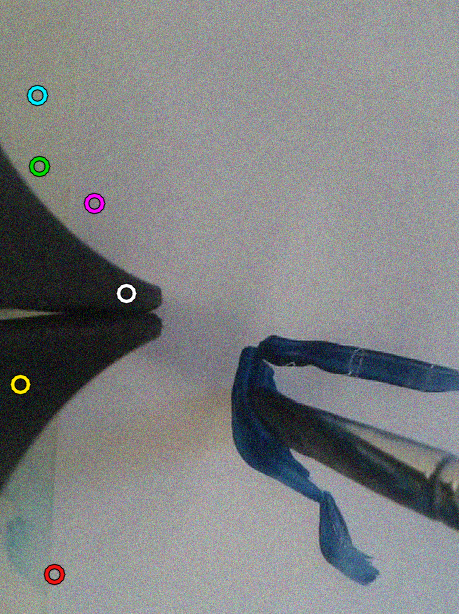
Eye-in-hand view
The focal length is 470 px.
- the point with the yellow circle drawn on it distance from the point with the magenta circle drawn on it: 83 millimetres.
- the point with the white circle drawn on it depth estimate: 96 millimetres.
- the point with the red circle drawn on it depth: 151 millimetres.
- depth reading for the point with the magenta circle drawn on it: 135 millimetres.
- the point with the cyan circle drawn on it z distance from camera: 127 millimetres.
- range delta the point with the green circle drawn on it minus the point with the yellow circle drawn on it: 67 millimetres.
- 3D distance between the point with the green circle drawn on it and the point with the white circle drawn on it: 59 millimetres.
